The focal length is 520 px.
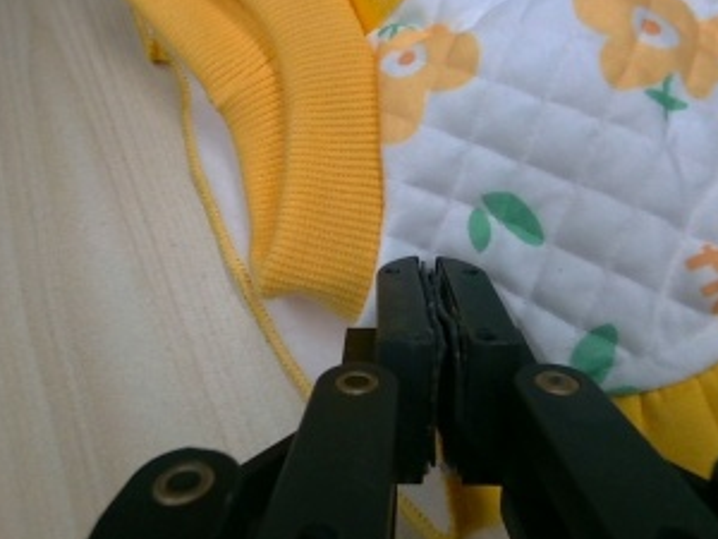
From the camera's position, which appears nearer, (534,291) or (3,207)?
(534,291)

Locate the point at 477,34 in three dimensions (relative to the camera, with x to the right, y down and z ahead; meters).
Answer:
(0.021, -0.041, 0.089)

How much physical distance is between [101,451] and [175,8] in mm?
107

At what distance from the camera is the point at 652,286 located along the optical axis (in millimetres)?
85

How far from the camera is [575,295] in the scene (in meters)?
0.088

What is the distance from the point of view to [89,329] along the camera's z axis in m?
0.130

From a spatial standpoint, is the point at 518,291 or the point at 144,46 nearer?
the point at 518,291

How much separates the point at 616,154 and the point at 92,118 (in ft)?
0.448

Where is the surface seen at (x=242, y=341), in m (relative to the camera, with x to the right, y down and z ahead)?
(-0.027, 0.017, 0.123)

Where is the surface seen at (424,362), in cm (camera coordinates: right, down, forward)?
(0.9, 1.3, 7.4)

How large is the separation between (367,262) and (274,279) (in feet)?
0.065

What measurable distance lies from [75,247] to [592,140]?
0.125m

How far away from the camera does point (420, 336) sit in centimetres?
7.4

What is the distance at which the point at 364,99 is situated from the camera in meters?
0.094

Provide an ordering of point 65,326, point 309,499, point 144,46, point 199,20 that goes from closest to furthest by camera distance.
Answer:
point 309,499 → point 199,20 → point 65,326 → point 144,46

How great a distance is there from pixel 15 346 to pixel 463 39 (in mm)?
126

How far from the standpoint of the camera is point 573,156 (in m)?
0.086

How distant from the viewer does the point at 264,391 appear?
119 mm

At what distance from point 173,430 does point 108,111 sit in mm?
91

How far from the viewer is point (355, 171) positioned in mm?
93

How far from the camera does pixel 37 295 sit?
0.135 metres

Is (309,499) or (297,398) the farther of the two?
(297,398)

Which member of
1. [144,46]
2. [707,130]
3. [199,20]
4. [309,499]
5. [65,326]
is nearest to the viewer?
[309,499]
